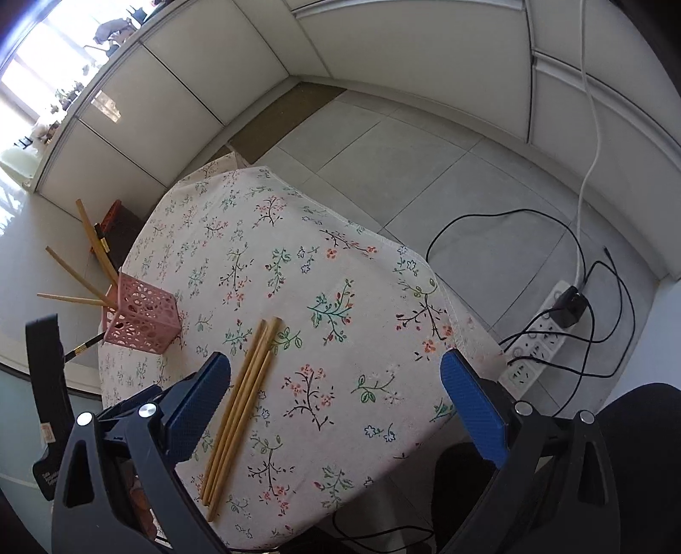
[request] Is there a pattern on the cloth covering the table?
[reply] Yes, the cloth is printed with little flowering sprigs.
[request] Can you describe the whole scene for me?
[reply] A table with a floral cloth fills the middle of the view, with a pink perforated holder containing several sticks and a few more sticks lying beside it. Pale cabinets line the room above a grey tiled floor, and a white power strip with black cables sits on the right. Dark gripper fingers with blue pads reach in from the bottom edge.
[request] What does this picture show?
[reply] A gripper reaches over a flower-patterned tabletop that holds a pink basket-like holder and some wooden sticks, with a tiled floor beyond.
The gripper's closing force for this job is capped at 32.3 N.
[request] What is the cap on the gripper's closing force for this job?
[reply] The closing force is capped at 32.3 N.
[request] Is it the holder at (x=143, y=318) or the power strip at (x=541, y=337) that's closer to the camera? Reply in plain English.
[reply] Measured from the camera, the closer of the holder at (x=143, y=318) and the power strip at (x=541, y=337) is the holder.
[request] How far into the scene is the spot at pixel (x=424, y=433), counting from the camera? Measure in centimeters. Roughly is fine. Reply in plain English.
[reply] Measured from the camera, the spot at pixel (x=424, y=433) is 16 cm away.
